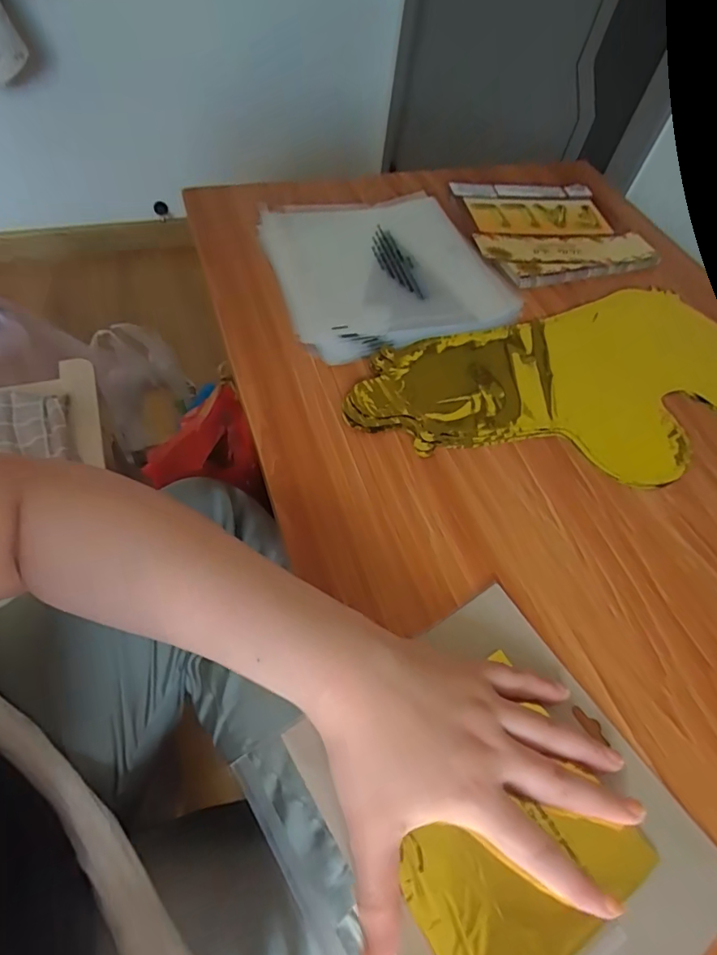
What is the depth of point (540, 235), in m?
0.556
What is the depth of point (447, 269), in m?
0.486
